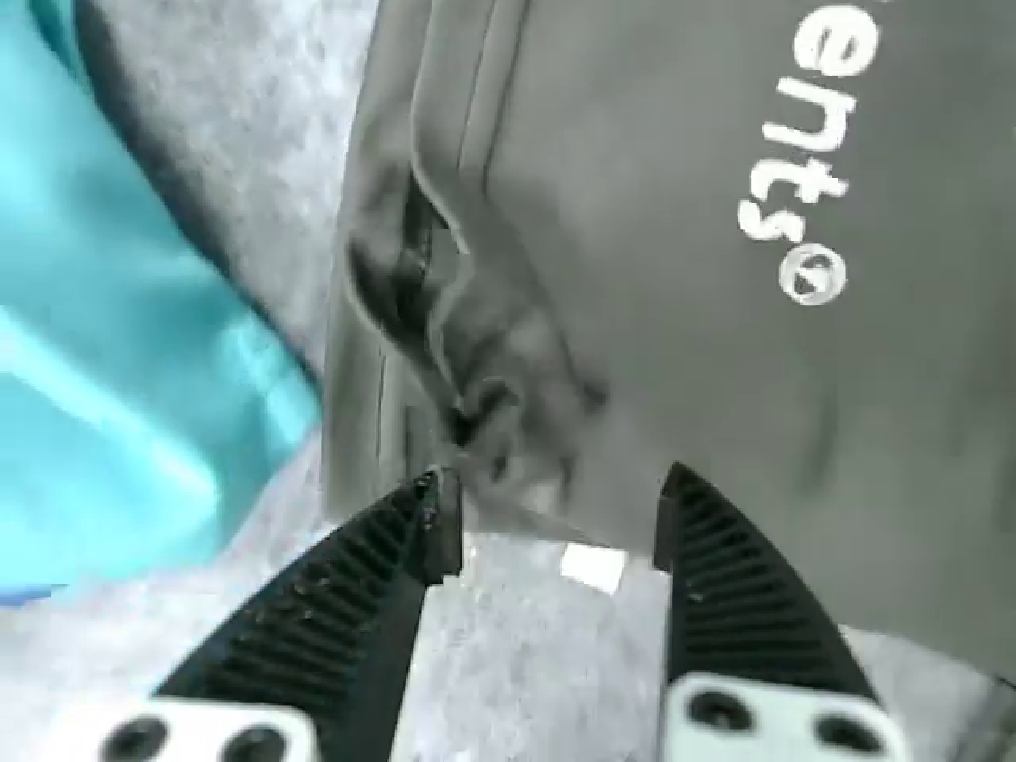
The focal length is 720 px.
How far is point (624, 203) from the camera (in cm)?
14.8
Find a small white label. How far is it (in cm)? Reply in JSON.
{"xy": [596, 569], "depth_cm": 19.1}
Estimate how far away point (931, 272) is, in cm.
15.5
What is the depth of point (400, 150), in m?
0.147
